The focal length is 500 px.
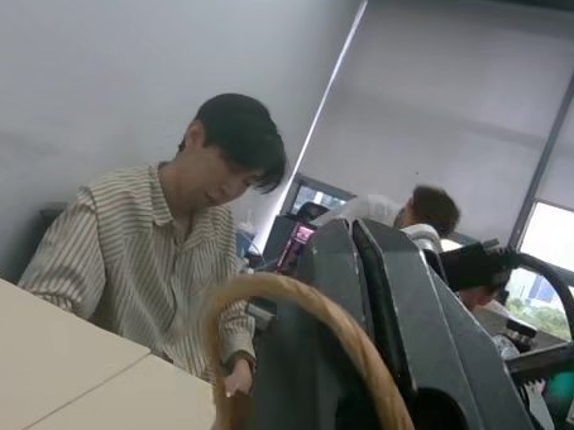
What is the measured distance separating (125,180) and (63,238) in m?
0.173

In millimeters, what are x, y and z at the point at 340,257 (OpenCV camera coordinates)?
(8, 6, 76)

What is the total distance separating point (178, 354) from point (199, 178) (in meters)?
0.347

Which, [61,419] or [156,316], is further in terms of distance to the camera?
[156,316]

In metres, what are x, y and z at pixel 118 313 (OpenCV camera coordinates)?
(-0.312, 0.182, 0.932)

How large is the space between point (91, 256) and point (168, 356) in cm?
26.6

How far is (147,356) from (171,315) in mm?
289

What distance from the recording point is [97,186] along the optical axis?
3.032ft

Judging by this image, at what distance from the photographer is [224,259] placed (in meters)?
1.116

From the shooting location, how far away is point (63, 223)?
860mm

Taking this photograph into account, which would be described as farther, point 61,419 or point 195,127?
point 195,127

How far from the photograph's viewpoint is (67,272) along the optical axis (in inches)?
31.88

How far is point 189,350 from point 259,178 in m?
0.368

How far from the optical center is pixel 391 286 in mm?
70

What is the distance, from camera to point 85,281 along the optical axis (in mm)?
838

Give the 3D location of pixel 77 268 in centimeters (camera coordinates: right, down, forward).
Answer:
(-34.4, 8.8, 82.6)

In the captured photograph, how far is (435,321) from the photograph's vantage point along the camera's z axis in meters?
0.067

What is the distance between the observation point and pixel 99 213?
2.919 feet

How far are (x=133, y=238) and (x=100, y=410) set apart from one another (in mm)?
449

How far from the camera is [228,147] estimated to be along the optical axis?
94.1 cm
